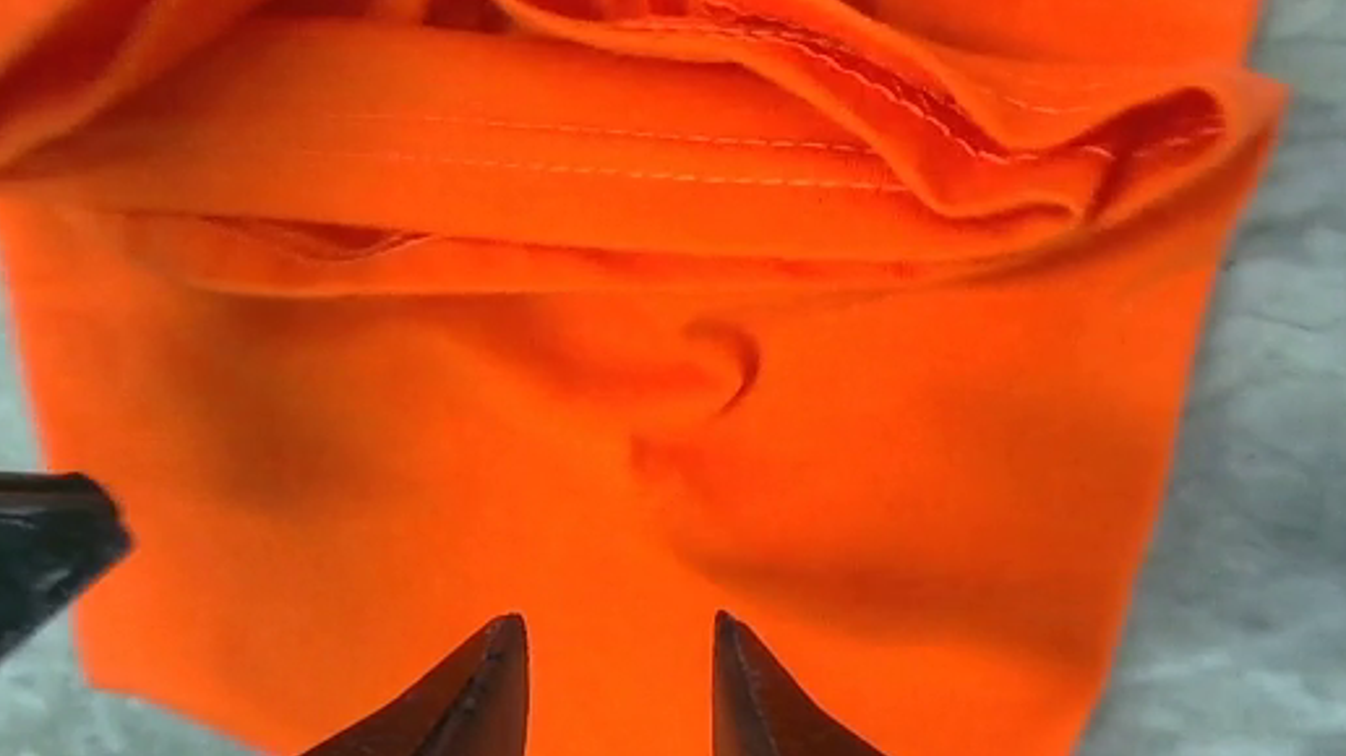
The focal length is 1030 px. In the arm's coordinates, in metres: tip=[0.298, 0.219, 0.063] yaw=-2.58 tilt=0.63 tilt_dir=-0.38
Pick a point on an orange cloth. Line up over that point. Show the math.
Orange cloth: pixel (616, 267)
Spot straight below the gripper: (698, 557)
Offset right in the picture ≈ -0.011 m
Offset up in the picture ≈ 0.050 m
Picture right, in the arm's axes = (cos(yaw), sin(yaw)) = (cos(-2.58), sin(-2.58)) = (-0.846, -0.533)
Picture up, in the arm's axes = (-sin(yaw), cos(yaw)) = (0.533, -0.846)
Move = offset right · picture right + offset up · picture up = -0.011 · (-0.846, -0.533) + 0.050 · (0.533, -0.846) = (0.036, -0.036) m
New position = tip + move = (0.298, 0.219) + (0.036, -0.036) = (0.334, 0.183) m
Length of the move = √(0.036² + (-0.036)²) = 0.051 m
Already lined up (within 0.02 m)? 0.051 ≥ 0.02, so no
